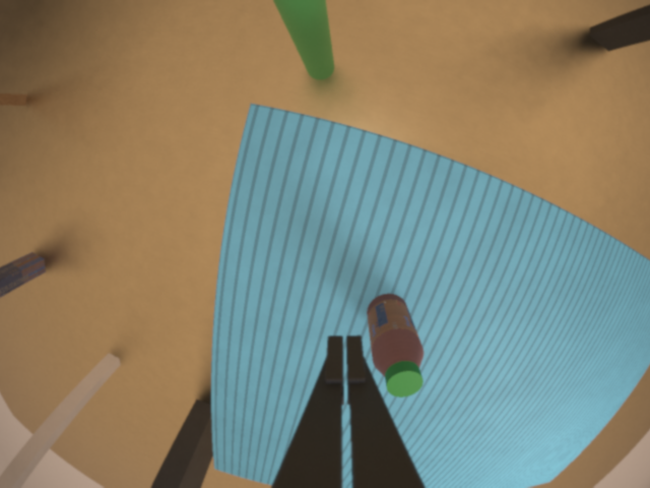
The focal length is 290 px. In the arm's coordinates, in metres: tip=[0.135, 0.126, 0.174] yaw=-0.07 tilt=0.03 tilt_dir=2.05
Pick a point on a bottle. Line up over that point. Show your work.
Bottle: pixel (395, 345)
Spot straight below the gripper: (345, 227)
Offset right in the picture ≈ 0.041 m
Offset up in the picture ≈ -0.080 m
Picture right, in the arm's axes = (cos(yaw), sin(yaw)) = (cos(-0.07), sin(-0.07)) = (0.998, -0.070)
Picture up, in the arm's axes = (-sin(yaw), cos(yaw)) = (0.070, 0.998)
Move = offset right × picture right + offset up × picture up = 0.041 × (0.998, -0.070) + (-0.080) × (0.070, 0.998) = (0.035, -0.083) m
New position = tip + move = (0.135, 0.126) + (0.035, -0.083) = (0.170, 0.043) m
Distance to move = √(0.035² + (-0.083)²) = 0.090 m
Lined up before moving (within 0.02 m)? 0.090 ≥ 0.02, so no
